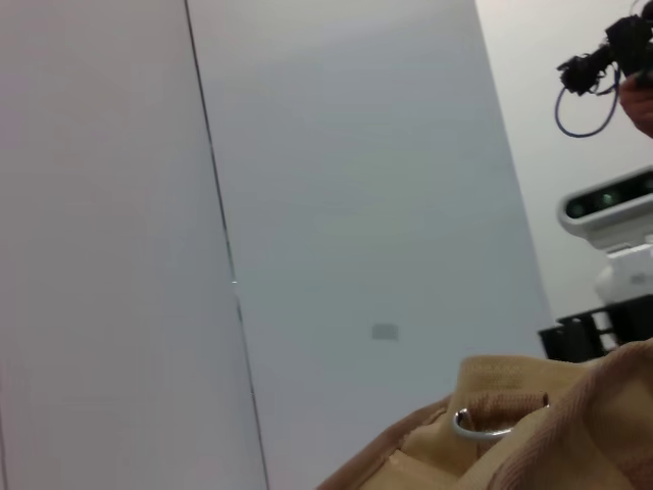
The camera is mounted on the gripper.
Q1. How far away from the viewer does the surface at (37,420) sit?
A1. 51.1cm.

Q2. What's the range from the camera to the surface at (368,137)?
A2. 81.2cm.

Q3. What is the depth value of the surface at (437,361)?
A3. 78.5cm.

